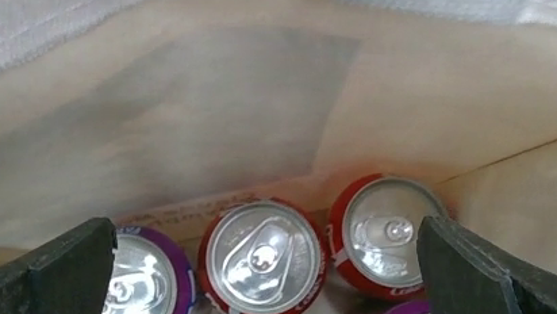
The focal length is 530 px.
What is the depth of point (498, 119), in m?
0.173
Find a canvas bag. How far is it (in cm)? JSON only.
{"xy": [160, 56], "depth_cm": 13.2}
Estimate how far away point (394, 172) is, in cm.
27.1
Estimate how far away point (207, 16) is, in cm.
12.0
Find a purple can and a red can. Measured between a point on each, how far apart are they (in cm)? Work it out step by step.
Purple can: pixel (154, 303), depth ≈ 24.6 cm
Red can: pixel (262, 256), depth ≈ 25.2 cm
Offset across the image ≈ 5.4 cm
Depth offset = 25.2 - 24.6 = 0.6 cm
Total distance = √(offset across the image² + depth offset²) = √(5.4² + 0.6²) = 5.4 cm
